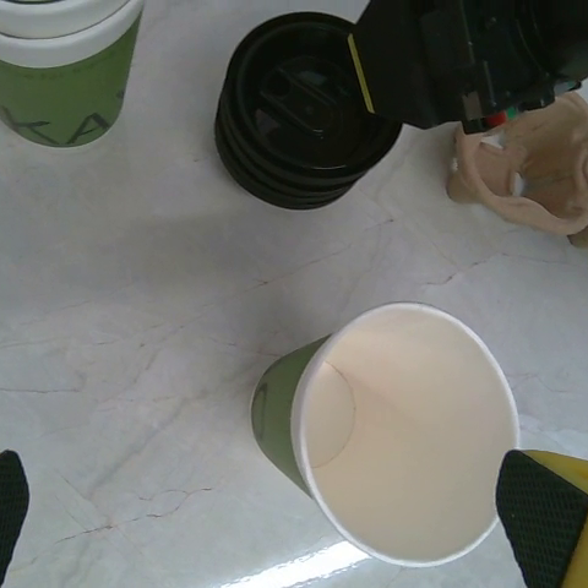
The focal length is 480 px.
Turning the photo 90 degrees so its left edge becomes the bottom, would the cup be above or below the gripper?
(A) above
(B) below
(A) above
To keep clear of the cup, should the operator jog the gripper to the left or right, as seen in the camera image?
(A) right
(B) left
(B) left
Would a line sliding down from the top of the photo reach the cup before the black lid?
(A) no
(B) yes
(A) no
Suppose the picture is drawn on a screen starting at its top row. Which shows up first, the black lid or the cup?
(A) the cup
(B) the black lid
(B) the black lid
